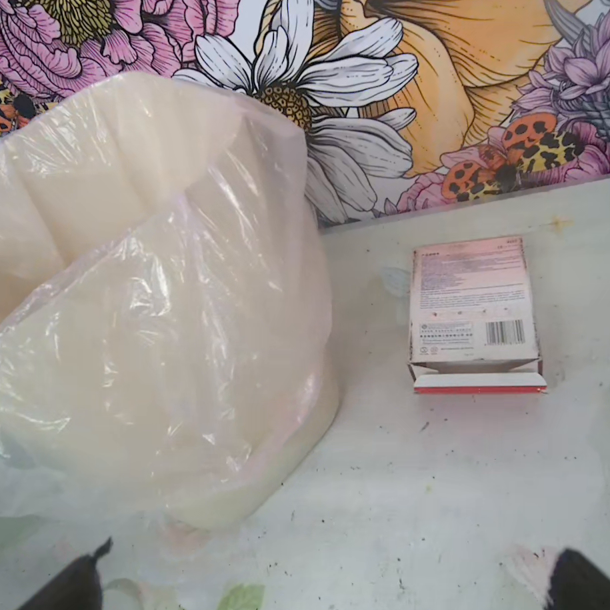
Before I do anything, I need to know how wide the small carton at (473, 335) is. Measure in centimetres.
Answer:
I'd say 10.0 cm.
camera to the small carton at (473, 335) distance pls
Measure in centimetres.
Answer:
It's about 37.1 cm away.
